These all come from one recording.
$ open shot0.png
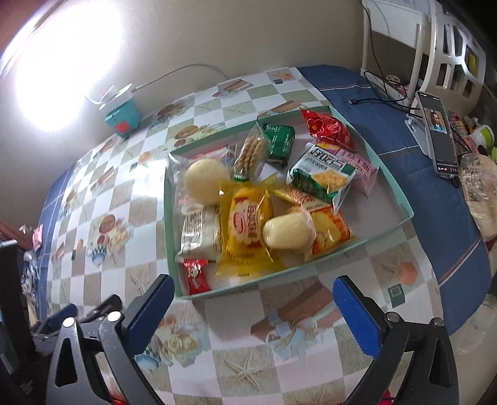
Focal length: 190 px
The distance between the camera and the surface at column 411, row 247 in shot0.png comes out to 18.0 centimeters.
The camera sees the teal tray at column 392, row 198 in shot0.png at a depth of 20.3 centimeters.
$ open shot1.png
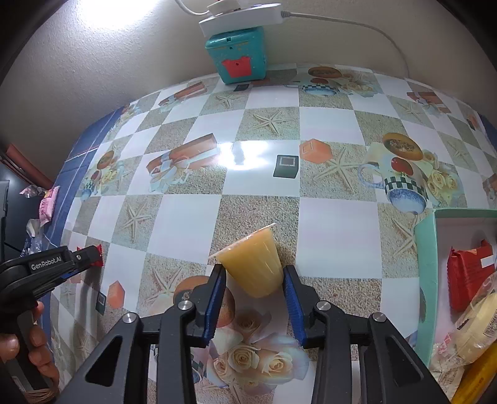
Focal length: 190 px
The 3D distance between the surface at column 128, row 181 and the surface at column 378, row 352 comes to 27.8 centimeters.
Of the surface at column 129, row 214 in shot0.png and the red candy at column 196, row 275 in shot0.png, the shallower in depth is the red candy at column 196, row 275 in shot0.png.
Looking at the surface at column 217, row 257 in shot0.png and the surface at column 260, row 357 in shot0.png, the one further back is the surface at column 217, row 257 in shot0.png.
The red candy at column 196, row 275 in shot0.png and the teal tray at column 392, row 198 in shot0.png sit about 26.4 centimeters from each other.
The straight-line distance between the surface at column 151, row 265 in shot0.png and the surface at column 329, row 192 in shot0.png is 24.1 centimeters.
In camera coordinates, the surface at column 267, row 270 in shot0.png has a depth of 19.3 centimeters.
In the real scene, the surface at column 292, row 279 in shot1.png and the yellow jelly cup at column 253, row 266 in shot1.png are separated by 2.2 centimeters, point to point.
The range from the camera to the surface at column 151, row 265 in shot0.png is 23.5 centimeters.
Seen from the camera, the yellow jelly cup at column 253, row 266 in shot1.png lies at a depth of 10.1 centimeters.
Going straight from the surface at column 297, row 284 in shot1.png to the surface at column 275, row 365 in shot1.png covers 6.8 centimeters.
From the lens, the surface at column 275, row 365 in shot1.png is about 10.3 centimeters away.
